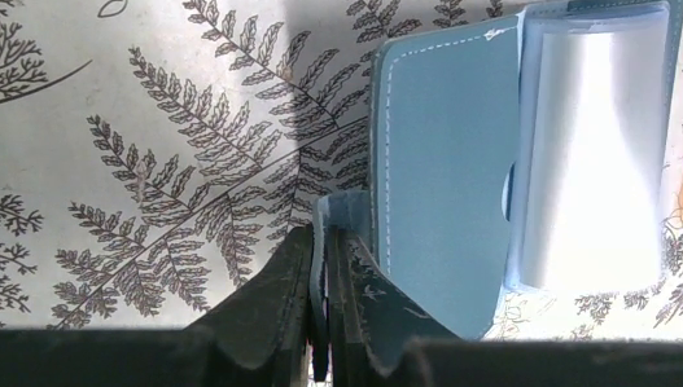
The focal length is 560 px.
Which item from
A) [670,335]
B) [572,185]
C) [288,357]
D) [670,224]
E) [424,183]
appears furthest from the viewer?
[670,335]

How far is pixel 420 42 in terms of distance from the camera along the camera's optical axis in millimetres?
124

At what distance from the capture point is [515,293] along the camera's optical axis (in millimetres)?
223

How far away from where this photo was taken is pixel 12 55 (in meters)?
0.11

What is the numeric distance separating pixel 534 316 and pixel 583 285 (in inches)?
1.51

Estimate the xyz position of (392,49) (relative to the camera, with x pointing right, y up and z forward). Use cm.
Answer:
(1.1, 3.1, 11.9)

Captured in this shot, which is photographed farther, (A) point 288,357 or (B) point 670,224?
(B) point 670,224

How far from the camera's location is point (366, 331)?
0.259 feet

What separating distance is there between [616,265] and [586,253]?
0.049 ft

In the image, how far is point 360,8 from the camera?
148mm

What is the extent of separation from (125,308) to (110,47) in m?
0.07

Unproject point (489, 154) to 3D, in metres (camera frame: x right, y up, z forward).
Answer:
(0.043, 0.011, 0.161)

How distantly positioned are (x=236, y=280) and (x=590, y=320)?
178 mm

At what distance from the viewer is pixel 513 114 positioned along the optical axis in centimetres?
16.7

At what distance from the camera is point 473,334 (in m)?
0.18

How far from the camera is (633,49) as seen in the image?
17.4cm

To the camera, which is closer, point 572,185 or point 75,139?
point 75,139

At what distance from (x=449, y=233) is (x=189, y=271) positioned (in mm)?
71

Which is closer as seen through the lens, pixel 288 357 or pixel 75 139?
pixel 288 357

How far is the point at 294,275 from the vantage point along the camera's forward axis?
0.346 ft

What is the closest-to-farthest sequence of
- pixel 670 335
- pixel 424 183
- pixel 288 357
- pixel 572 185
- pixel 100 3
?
1. pixel 288 357
2. pixel 100 3
3. pixel 424 183
4. pixel 572 185
5. pixel 670 335

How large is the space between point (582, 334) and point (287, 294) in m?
0.21

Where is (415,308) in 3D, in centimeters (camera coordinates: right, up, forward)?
(1.2, -1.8, 9.0)
